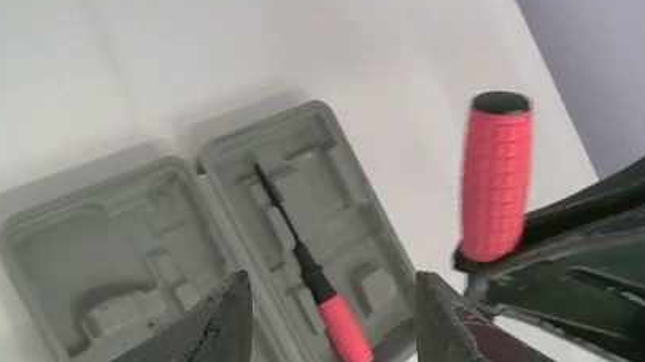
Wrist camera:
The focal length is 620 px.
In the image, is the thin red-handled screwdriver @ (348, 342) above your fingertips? No.
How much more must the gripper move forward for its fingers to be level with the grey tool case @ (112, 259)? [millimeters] About 133 millimeters, forward only.
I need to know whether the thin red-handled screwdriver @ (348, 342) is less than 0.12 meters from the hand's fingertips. No
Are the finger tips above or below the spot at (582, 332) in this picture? The finger tips appear above the spot at (582, 332) in the picture.
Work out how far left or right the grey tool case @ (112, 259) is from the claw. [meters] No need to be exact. About 0.13 meters left.
